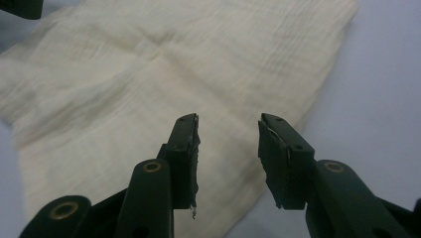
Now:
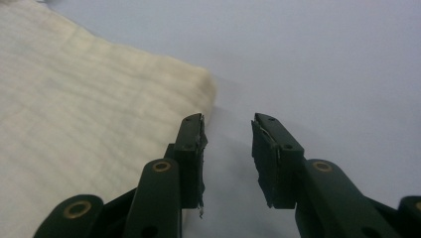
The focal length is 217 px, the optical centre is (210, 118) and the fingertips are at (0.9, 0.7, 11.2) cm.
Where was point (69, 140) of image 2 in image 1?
[215, 45]
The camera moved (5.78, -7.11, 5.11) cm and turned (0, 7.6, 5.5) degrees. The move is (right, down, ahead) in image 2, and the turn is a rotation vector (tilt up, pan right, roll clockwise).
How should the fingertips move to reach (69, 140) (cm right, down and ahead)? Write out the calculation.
In image 1: (215, 45)
Lens distortion: small
Corrected for the turn = (215, 45) rotated by (0, -7.6, -5.5) degrees = (179, 46)
Parallax in x = 179 - 69 = 110 px
Pixels from centre = 179 - 210 = -31 px
Depth = (focal length · move right - pixels from centre · move ahead) / parallax = (217 · 5.78 - (-31) · 5.11) / 110 = (1254.26 - (-158.41)) / 110 = 1412.67 / 110 = 12.8 cm
Right of the camera = (x - centre x) · depth / focal length = (69 - 210) · 12.8 / 217 = -8.3 cm
Down from the camera = (y - centre y) · depth / focal length = (140 - 118) · 12.8 / 217 = 1.3 cm
From the fingertips = (right, down, depth) - fingertips = (-8.3, 1.3, 12.8) - (0.9, 0.7, 11.2) = (-9.2, 0.6, 1.6) cm
Between the fingers? no
